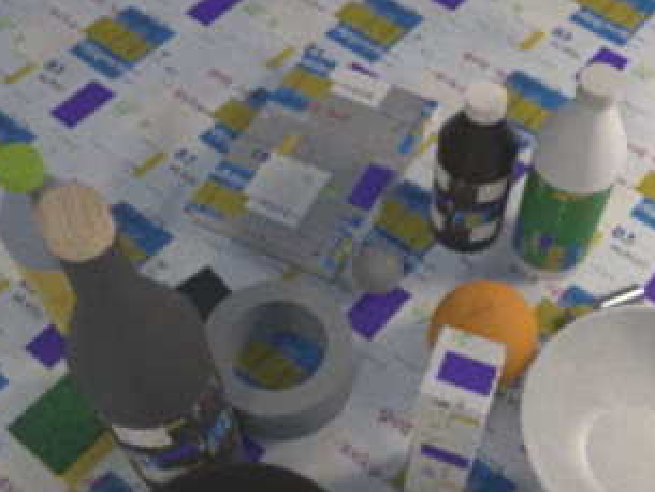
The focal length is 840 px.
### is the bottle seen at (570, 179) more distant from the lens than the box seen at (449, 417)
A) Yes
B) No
A) Yes

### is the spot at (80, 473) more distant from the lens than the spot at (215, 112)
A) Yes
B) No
B) No

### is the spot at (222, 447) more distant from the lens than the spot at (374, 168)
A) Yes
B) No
B) No

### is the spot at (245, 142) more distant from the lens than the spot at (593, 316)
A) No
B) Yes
B) Yes

